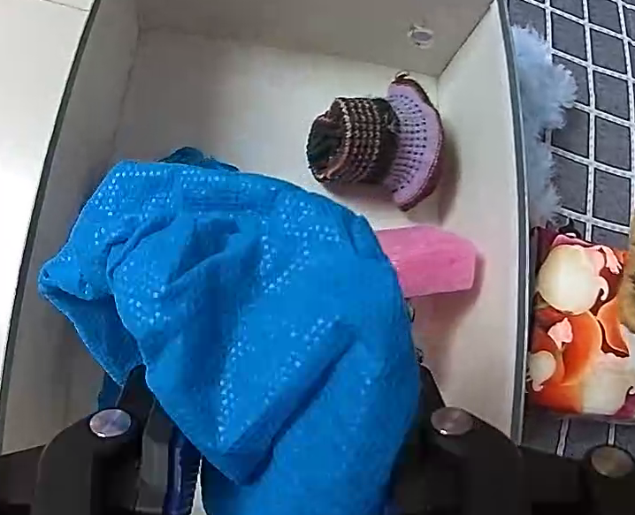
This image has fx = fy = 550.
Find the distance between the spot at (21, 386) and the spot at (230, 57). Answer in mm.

Approx. 221 mm

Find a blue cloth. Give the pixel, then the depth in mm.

(239, 332), 80 mm

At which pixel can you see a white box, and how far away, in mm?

(500, 147), 246 mm

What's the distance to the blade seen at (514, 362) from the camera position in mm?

No blade in view, so I can't say.

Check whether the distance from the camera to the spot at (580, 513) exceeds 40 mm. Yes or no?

Yes

